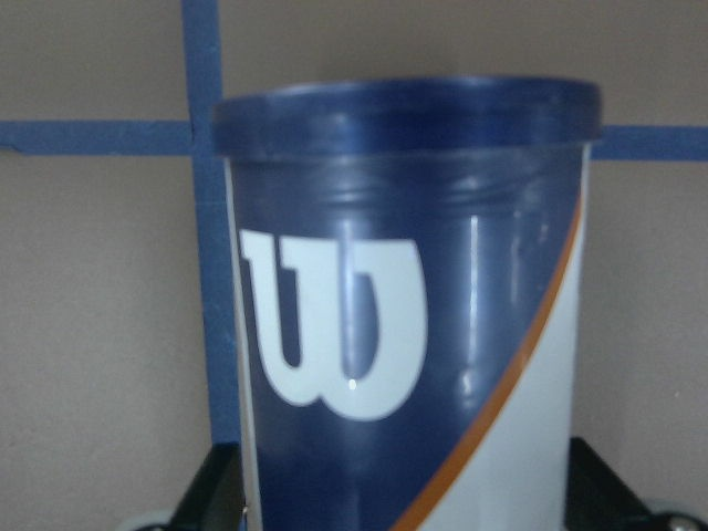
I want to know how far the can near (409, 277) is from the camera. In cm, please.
8.3
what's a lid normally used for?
closing a container
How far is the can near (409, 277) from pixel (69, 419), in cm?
14.4
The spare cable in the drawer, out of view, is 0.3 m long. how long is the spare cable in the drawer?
0.3 m
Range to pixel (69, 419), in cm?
17.0
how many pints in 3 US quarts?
There are 6 US pints in 3 US quarts.
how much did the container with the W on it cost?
I can't tell its price from the photo.
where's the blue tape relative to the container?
The blue tape is on the flat surface behind the container.
